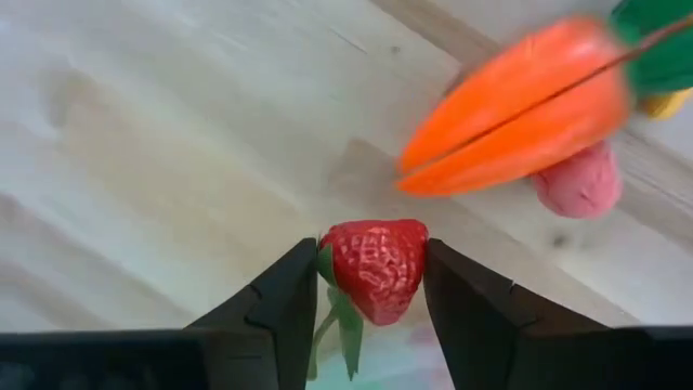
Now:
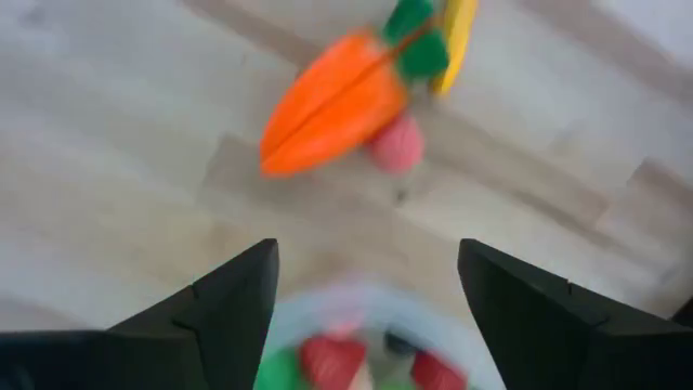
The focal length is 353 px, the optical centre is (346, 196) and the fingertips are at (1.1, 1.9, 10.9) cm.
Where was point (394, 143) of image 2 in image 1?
[585, 182]
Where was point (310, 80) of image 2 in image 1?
[487, 81]
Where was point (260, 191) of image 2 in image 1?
[383, 209]
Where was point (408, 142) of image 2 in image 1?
[605, 185]
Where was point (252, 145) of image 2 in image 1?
[385, 156]
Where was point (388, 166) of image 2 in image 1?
[565, 209]
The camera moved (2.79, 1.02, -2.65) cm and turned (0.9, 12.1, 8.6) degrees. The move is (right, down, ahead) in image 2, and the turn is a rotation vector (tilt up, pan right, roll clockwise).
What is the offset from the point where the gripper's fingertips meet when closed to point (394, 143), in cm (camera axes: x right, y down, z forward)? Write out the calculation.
Same point in image 1: (585, 182)
Lens distortion: small
Corrected for the turn = (585, 182) rotated by (-0.9, -12.1, -8.6) degrees = (485, 162)
Shift in x = 485 - 394 = 91 px
Pixels from centre = 485 - 346 = 139 px
Depth = (focal length · move right - pixels from centre · move ahead) / shift = (353 · 2.79 - 139 · (-2.65)) / 91 = (984.87 - (-368.35)) / 91 = 1353.22 / 91 = 14.9 cm
Right of the camera = (x - centre x) · depth / focal length = (394 - 346) · 14.9 / 353 = 2.0 cm
Down from the camera = (y - centre y) · depth / focal length = (143 - 196) · 14.9 / 353 = -2.2 cm
Offset = (right, down, depth) - fingertips = (2.0, -2.2, 14.9) - (1.1, 1.9, 10.9) = (0.9, -4.1, 4.0) cm
Between the fingers? no
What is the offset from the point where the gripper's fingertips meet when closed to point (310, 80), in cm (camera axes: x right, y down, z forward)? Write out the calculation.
Same point in image 1: (487, 81)
Lens distortion: small
Corrected for the turn = (487, 81) rotated by (-0.9, -12.1, -8.6) degrees = (389, 80)
Shift in x = 389 - 310 = 79 px
Pixels from centre = 389 - 346 = 43 px
Depth = (focal length · move right - pixels from centre · move ahead) / shift = (353 · 2.79 - 43 · (-2.65)) / 79 = (984.87 - (-113.95)) / 79 = 1098.82 / 79 = 13.9 cm
Right of the camera = (x - centre x) · depth / focal length = (310 - 346) · 13.9 / 353 = -1.4 cm
Down from the camera = (y - centre y) · depth / focal length = (80 - 196) · 13.9 / 353 = -4.6 cm
Offset = (right, down, depth) - fingertips = (-1.4, -4.6, 13.9) - (1.1, 1.9, 10.9) = (-2.5, -6.5, 3.0) cm
Between the fingers? no
